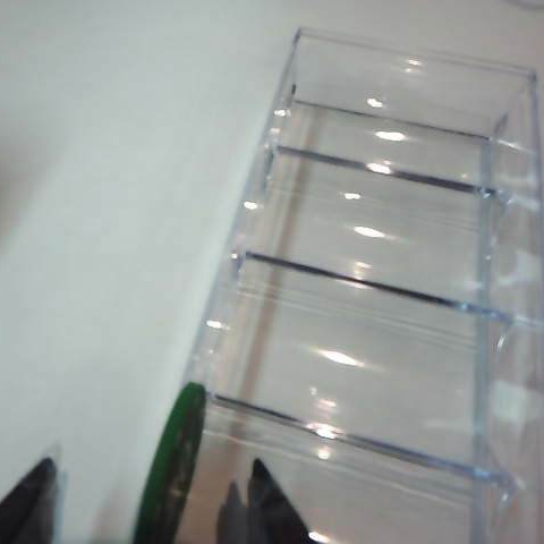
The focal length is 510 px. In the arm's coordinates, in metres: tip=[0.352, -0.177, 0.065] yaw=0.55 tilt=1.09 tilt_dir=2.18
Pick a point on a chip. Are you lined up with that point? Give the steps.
Chip: pixel (172, 458)
Going straight down, the gripper lands at: (150, 479)
Offset right in the picture ≈ 0.005 m
Offset up in the picture ≈ 0.002 m
Picture right, in the arm's axes = (cos(yaw), sin(yaw)) = (cos(0.55), sin(0.55)) = (0.853, 0.523)
Picture up, in the arm's axes = (-sin(yaw), cos(yaw)) = (-0.523, 0.853)
Move = offset right * picture right + offset up * picture up = 0.005 * (0.853, 0.523) + 0.002 * (-0.523, 0.853) = (0.003, 0.004) m
Goal = tip + move = (0.352, -0.177) + (0.003, 0.004) = (0.355, -0.173) m
Distance to move = sqrt(0.003^2 + 0.004^2) = 0.005 m
Lined up (within 0.02 m)? 0.005 < 0.02, so yes
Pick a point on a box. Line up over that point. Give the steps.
Box: pixel (373, 317)
Going straight down, the gripper lands at: (150, 479)
Offset right in the picture ≈ 0.054 m
Offset up in the picture ≈ 0.049 m
Picture right, in the arm's axes = (cos(yaw), sin(yaw)) = (cos(0.55), sin(0.55)) = (0.853, 0.523)
Picture up, in the arm's axes = (-sin(yaw), cos(yaw)) = (-0.523, 0.853)
Move = offset right * picture right + offset up * picture up = 0.054 * (0.853, 0.523) + 0.049 * (-0.523, 0.853) = (0.020, 0.070) m
Goal = tip + move = (0.352, -0.177) + (0.020, 0.070) = (0.372, -0.107) m
Distance to move = sqrt(0.020^2 + 0.070^2) = 0.073 m
Already lined up (within 0.02 m)? 0.073 >= 0.02, so no
